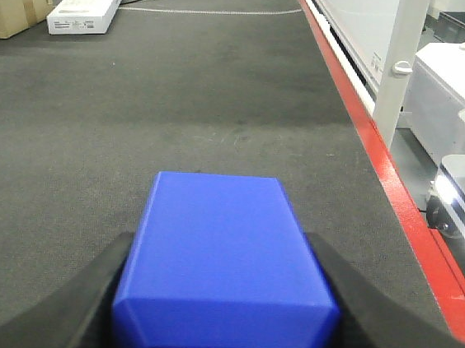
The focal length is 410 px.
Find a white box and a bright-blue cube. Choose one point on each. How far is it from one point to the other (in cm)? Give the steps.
White box: pixel (86, 11), depth ≈ 105.1 cm
Bright-blue cube: pixel (223, 291), depth ≈ 8.9 cm
Difference in the image plane ≈ 53.7 cm
Depth difference = 105.1 − 8.9 = 96.2 cm
Total distance = √(difference in the image plane² + depth difference²) = √(53.7² + 96.2²) = 110.2 cm
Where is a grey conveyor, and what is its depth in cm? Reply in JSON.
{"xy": [71, 121], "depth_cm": 64.7}
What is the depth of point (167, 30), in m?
1.081
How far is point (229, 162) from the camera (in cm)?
55.1
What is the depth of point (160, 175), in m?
0.145
